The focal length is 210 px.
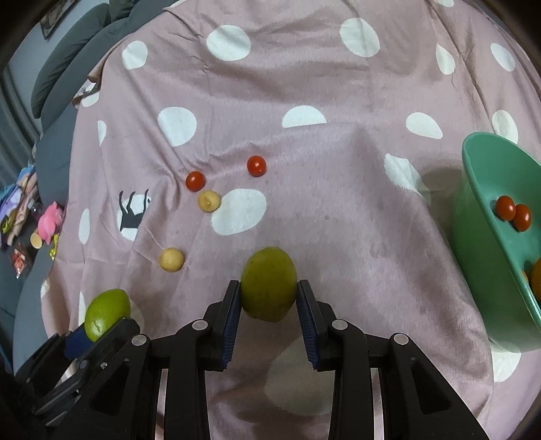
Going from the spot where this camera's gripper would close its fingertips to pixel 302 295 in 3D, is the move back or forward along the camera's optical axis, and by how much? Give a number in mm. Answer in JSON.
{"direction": "back", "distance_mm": 27}

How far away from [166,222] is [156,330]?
138 millimetres

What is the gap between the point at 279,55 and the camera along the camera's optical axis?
0.725 feet

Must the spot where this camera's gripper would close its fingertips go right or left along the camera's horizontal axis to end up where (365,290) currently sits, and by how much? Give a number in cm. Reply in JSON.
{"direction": "right", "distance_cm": 7.0}

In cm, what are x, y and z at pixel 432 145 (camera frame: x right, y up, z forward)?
(23.7, 12.5, 21.3)

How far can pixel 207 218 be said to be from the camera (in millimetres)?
240

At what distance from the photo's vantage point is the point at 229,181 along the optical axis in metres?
0.27

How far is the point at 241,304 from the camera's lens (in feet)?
0.37

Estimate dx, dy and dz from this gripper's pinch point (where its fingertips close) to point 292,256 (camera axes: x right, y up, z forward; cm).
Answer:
(1.9, 1.5, 5.0)

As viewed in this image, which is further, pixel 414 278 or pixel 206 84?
pixel 206 84

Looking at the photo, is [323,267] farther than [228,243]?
No

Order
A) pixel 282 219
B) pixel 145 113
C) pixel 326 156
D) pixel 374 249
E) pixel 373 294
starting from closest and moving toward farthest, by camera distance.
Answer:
pixel 373 294 → pixel 374 249 → pixel 282 219 → pixel 326 156 → pixel 145 113

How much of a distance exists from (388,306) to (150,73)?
0.44m

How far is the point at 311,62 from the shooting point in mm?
225

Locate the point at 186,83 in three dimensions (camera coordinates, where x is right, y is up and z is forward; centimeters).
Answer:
(-13.5, 24.2, 25.6)

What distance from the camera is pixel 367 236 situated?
16.4 cm

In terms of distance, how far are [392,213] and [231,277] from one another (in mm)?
152

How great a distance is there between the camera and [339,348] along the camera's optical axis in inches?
2.73

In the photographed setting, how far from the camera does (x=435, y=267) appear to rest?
105 mm

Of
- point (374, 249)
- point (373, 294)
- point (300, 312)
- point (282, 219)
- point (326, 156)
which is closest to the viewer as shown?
point (300, 312)

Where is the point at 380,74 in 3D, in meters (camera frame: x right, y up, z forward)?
(0.176, 0.250, 0.226)

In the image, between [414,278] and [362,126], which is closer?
[414,278]

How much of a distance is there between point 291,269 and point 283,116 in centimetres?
25.9

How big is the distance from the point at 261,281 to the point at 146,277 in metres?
0.16

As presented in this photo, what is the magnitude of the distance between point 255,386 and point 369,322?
8.7 centimetres

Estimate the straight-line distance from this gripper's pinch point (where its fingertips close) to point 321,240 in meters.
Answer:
0.07

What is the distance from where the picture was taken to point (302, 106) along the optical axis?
0.919ft
